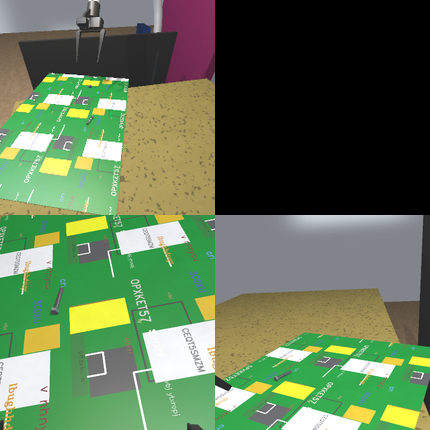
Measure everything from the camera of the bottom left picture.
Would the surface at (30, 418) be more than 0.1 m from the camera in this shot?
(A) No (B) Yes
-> (B) Yes
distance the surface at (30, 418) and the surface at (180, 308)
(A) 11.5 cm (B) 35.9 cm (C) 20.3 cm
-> (C) 20.3 cm
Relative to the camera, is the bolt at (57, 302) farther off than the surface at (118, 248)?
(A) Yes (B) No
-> (B) No
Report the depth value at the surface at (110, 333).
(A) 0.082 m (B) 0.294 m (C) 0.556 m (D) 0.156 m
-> (B) 0.294 m
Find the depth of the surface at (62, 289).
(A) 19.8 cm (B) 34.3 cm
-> (B) 34.3 cm
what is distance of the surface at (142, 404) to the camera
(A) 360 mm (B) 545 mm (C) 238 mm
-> (C) 238 mm
